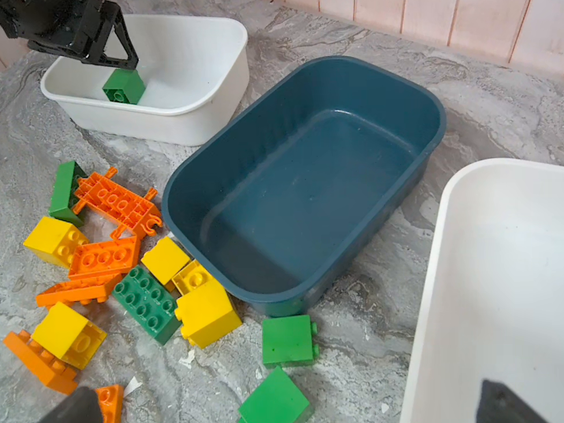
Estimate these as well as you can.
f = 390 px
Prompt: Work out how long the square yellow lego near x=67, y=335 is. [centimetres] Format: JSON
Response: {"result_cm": 4.8}

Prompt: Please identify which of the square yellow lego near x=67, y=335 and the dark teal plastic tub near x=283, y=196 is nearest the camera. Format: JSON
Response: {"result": "square yellow lego"}

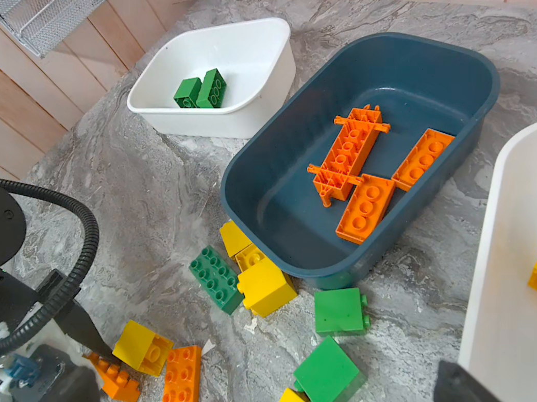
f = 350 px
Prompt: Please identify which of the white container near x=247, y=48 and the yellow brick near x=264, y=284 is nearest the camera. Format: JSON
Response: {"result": "yellow brick"}

